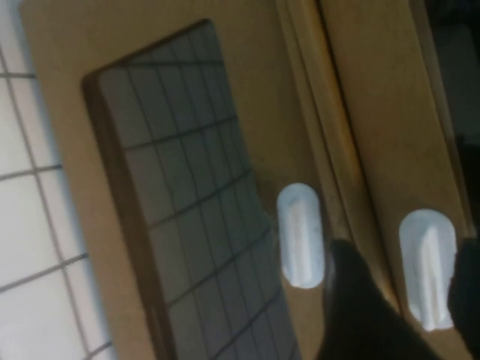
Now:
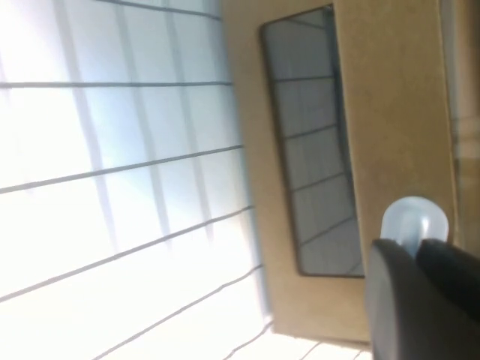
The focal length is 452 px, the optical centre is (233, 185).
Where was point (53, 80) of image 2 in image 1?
out of view
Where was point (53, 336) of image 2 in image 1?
out of view
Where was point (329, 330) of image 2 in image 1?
out of view
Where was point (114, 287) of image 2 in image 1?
out of view
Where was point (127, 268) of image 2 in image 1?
out of view
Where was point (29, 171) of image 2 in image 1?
out of view
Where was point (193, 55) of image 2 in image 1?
out of view
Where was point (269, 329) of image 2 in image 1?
out of view
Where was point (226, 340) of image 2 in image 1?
out of view
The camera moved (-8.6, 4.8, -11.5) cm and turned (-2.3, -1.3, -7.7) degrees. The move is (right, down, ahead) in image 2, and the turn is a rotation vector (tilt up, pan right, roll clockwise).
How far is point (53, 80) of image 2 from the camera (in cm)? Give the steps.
In image 1: out of view, so can't triangulate
Depth ≈ 23.5 cm
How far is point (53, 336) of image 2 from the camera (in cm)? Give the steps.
In image 1: out of view, so can't triangulate
Depth ≈ 22.5 cm
